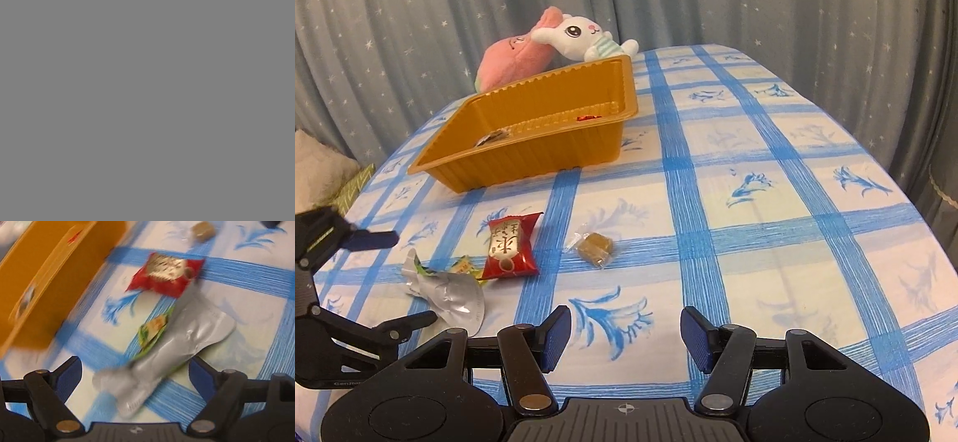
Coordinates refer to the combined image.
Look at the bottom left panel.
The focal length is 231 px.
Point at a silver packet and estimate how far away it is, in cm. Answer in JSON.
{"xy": [173, 344], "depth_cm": 15.7}
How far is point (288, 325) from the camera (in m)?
0.134
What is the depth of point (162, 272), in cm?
19.1
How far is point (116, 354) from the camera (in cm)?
20.5
